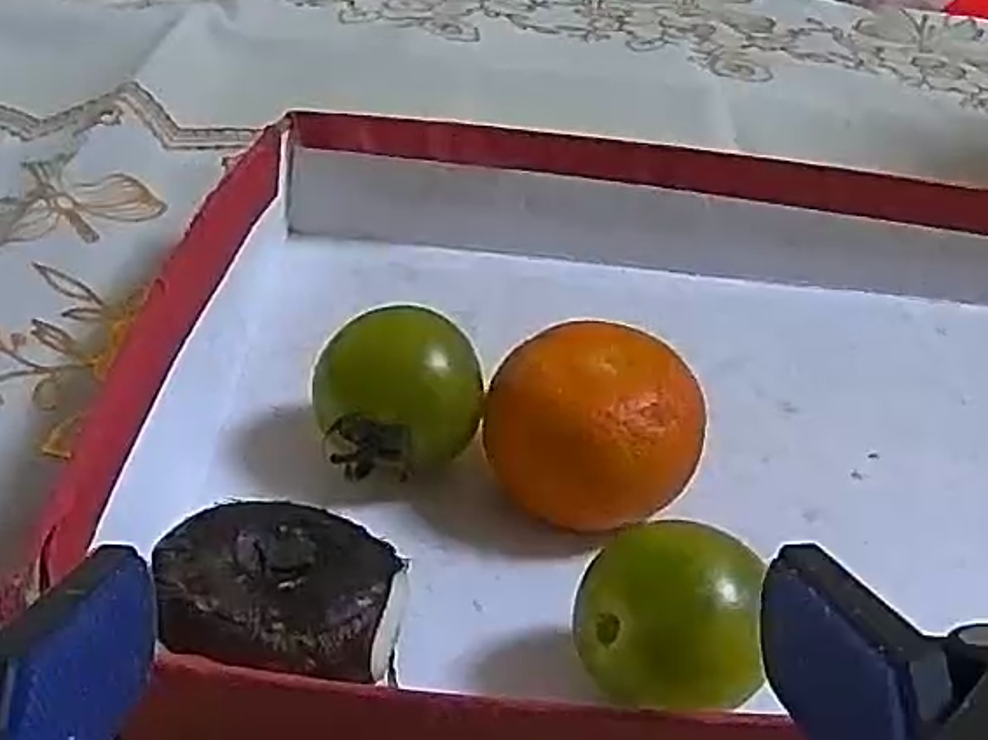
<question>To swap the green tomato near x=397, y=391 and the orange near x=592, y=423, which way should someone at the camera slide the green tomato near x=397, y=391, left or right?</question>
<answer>right</answer>
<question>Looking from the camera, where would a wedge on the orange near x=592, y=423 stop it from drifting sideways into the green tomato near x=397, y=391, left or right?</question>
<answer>left</answer>
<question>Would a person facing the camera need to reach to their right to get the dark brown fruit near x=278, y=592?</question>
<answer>yes</answer>
